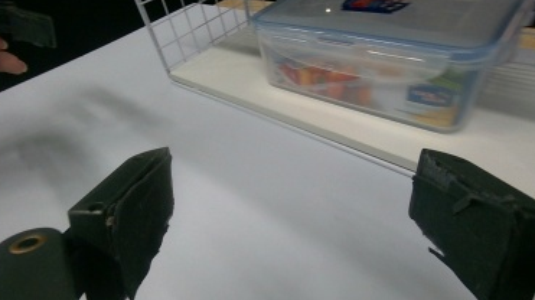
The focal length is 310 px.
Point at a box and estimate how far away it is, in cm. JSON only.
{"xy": [387, 48], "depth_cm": 20.8}
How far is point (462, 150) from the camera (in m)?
0.216
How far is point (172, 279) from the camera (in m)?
0.196
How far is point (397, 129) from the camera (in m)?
0.243
